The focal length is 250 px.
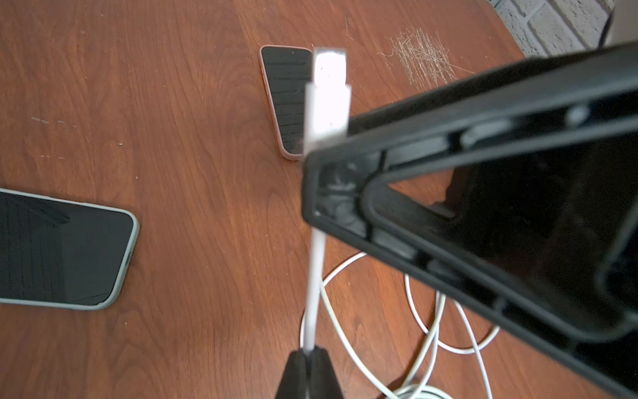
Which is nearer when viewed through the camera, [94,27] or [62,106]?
[62,106]

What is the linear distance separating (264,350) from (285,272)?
6.3 cm

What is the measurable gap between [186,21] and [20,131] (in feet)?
0.653

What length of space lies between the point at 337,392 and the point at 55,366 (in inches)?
8.50

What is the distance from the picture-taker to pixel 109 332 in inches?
6.99

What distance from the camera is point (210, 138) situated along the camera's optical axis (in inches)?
10.28

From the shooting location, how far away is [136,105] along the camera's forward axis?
25.0 cm

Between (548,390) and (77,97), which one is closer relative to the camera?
(77,97)

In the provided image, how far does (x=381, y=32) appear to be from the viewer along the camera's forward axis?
0.422 metres

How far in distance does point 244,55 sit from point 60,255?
10.40 inches

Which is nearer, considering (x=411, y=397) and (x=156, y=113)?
(x=411, y=397)

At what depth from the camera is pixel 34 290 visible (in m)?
0.168

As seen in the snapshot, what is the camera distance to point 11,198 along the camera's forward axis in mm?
183

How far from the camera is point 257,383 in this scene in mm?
195

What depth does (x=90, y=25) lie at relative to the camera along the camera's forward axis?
0.876 feet

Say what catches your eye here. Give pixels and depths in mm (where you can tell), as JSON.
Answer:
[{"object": "pinkish case", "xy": [287, 96], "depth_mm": 308}, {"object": "white charging cable", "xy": [313, 285]}]

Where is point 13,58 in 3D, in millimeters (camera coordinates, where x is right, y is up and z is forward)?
(-281, 121, 230)

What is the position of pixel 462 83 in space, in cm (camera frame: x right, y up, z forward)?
(3.9, 2.9, 7.2)
